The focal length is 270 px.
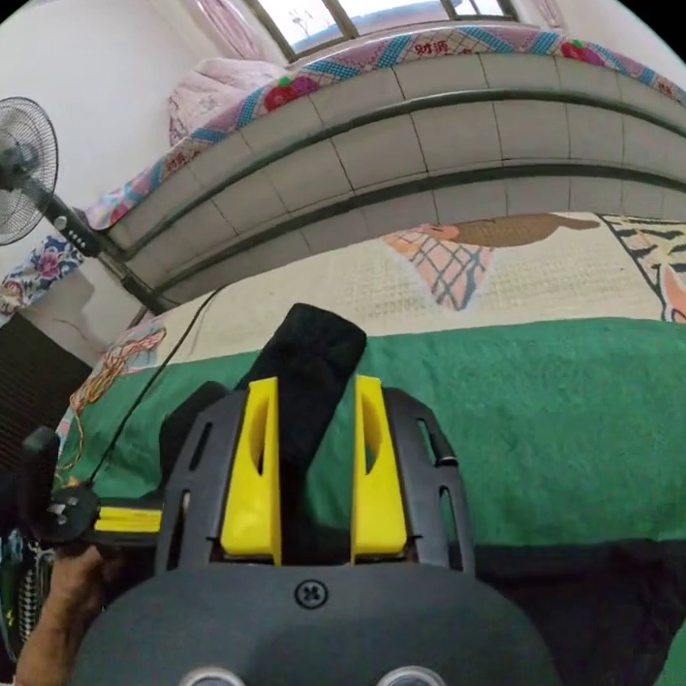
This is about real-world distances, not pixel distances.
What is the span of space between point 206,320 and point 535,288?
0.546 m

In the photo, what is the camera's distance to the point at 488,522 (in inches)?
5.72

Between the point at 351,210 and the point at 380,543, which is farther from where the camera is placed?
the point at 351,210

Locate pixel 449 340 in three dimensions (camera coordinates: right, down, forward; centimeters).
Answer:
(10.1, -0.4, 25.1)

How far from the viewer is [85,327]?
88.0cm

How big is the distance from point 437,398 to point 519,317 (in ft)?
0.439

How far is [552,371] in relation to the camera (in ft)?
0.623

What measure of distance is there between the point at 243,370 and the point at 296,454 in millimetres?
173

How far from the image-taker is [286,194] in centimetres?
82.6

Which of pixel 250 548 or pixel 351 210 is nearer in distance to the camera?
pixel 250 548

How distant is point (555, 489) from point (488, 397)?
8.9cm

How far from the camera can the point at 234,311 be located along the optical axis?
1.584 feet

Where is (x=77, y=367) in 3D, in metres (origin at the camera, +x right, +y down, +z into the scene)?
(-1.097, 0.053, 0.790)

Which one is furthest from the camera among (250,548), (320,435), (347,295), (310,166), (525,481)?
(310,166)

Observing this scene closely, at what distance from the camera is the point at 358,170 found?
74.3 centimetres

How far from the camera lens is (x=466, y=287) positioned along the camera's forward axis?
1.006 feet

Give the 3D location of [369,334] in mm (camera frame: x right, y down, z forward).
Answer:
(31, -10, 319)

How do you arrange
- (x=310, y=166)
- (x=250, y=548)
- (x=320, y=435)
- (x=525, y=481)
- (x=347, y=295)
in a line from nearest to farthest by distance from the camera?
(x=250, y=548)
(x=525, y=481)
(x=320, y=435)
(x=347, y=295)
(x=310, y=166)

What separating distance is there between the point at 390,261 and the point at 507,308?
0.598ft

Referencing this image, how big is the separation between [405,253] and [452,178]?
53.1 cm

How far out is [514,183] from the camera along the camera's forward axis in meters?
0.666

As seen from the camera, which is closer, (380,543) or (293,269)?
(380,543)

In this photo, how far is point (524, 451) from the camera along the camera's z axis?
16.5cm
